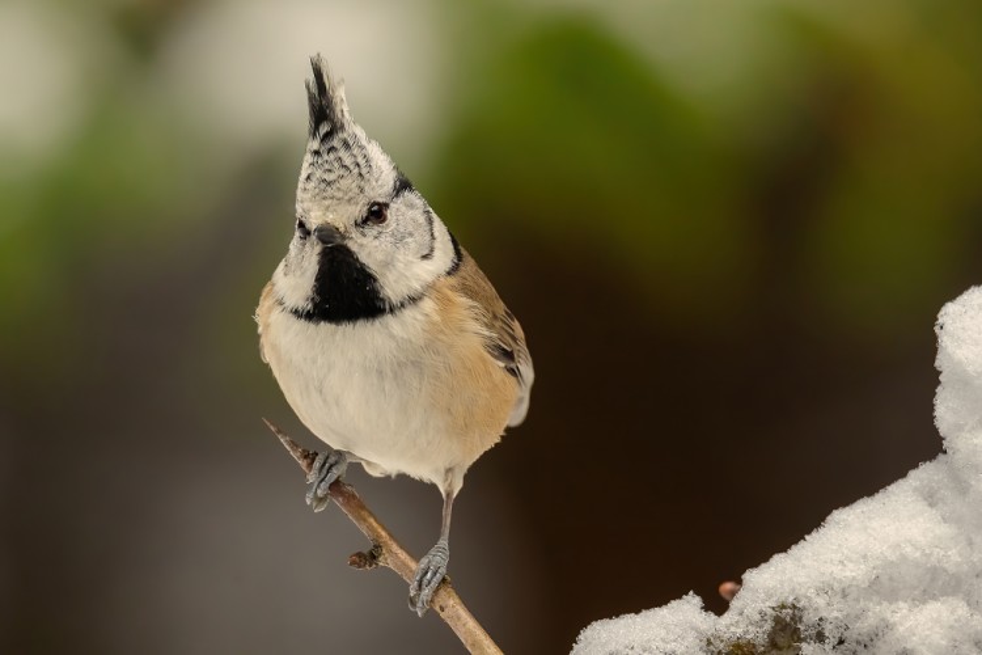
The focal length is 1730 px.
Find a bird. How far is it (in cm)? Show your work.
Pixel: (385, 326)
Edge pixels: (310, 59), (428, 605)
Span in the image = √((428 - 310)² + (605 - 59)²) = 559 px
True span ≈ 10.0 cm
Distance from the camera = focal length · true span / span in the image = 1730 · 10.0 / 559 = 30.9 cm
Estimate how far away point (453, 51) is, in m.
0.374
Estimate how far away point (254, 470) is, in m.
0.424
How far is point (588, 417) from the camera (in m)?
0.412
